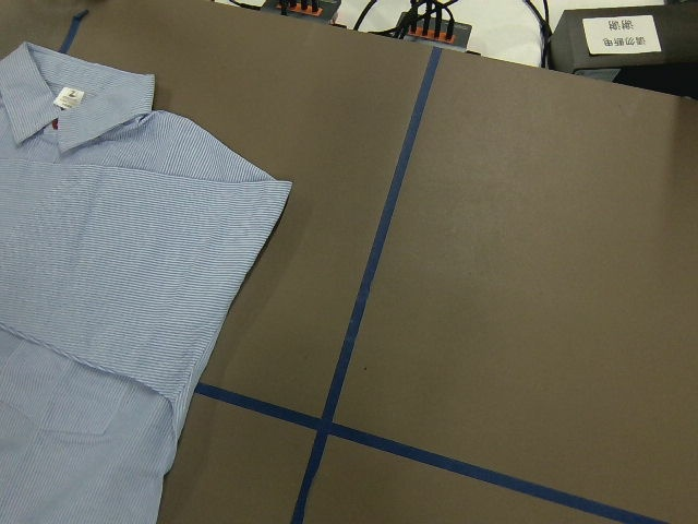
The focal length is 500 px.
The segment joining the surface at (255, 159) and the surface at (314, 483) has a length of 0.309 meters.
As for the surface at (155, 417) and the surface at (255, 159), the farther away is the surface at (255, 159).
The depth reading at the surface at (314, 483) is 0.424 meters.
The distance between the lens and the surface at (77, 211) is 0.502 meters.
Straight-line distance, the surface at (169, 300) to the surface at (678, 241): 0.474 meters.
